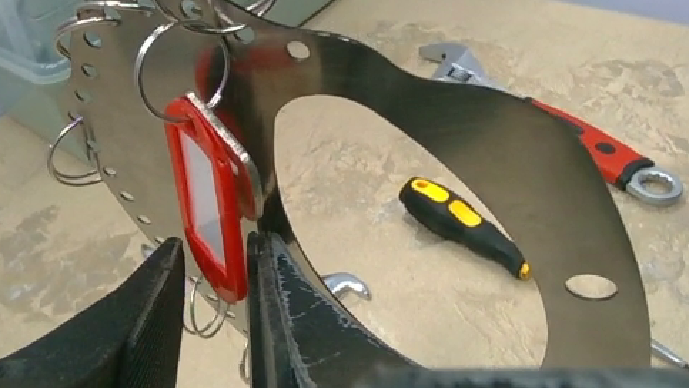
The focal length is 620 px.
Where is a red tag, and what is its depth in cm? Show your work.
Pixel: (210, 161)
Edge pixels: (180, 204), (258, 190)
Span in pixels = √((258 - 180)² + (204 - 190)²) = 79 px
Physical span ≈ 1.7 cm
Distance = focal length × physical span / span in pixels = 620 × 1.7 / 79 = 13.3 cm
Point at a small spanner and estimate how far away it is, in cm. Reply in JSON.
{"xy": [626, 169], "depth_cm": 42.6}
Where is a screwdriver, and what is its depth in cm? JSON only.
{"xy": [441, 211], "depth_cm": 41.1}
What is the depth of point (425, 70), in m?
0.585
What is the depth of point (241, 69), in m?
0.118
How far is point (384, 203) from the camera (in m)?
0.461
